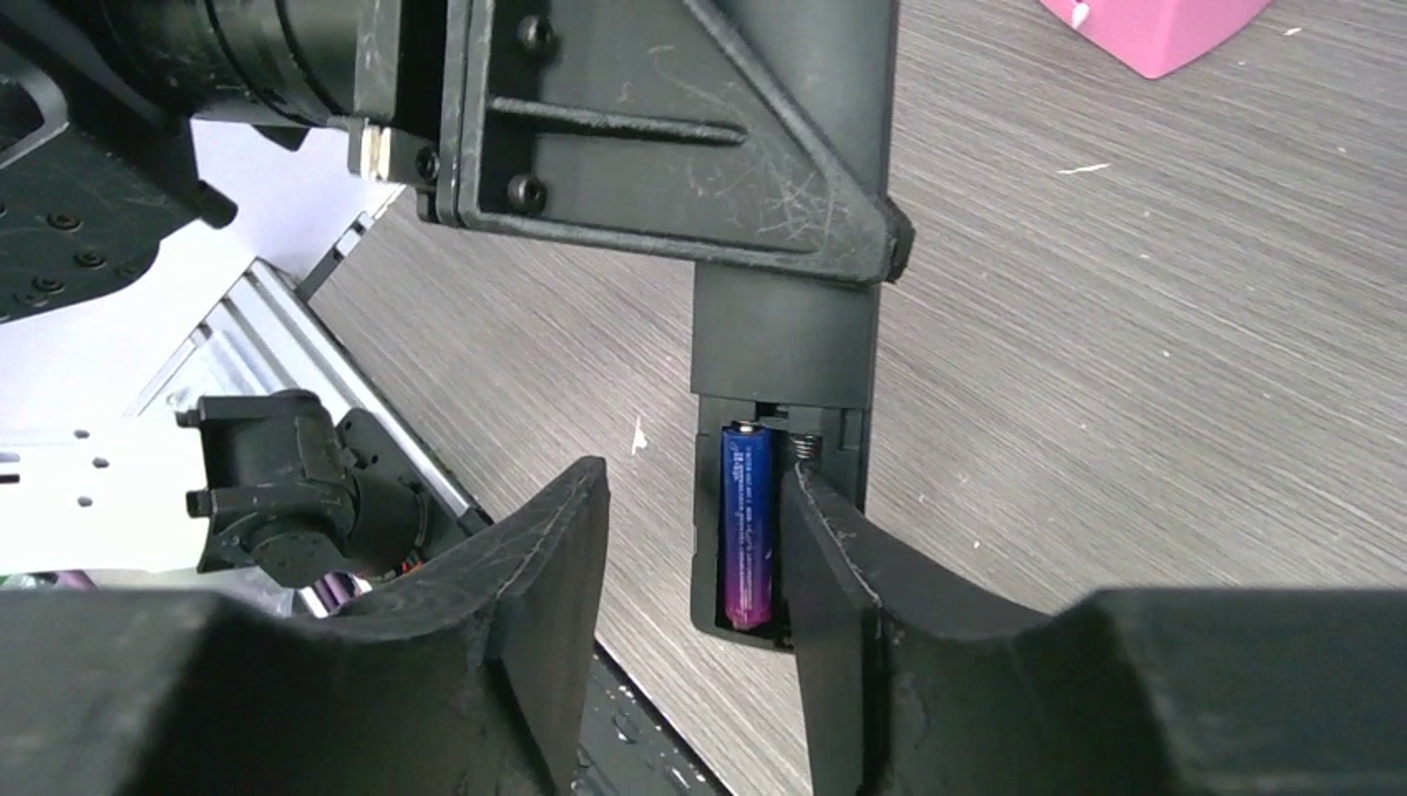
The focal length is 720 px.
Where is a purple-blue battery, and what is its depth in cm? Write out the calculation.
Pixel: (747, 524)
Endpoints: (748, 422), (748, 630)
Size in pixels = 630 - 422 = 208 px
Real size ~ 4.6 cm
Depth = focal length * real size / size in pixels = 720 * 4.6 / 208 = 15.9 cm
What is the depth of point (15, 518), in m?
0.284
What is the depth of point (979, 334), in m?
0.382
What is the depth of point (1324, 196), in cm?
34.5
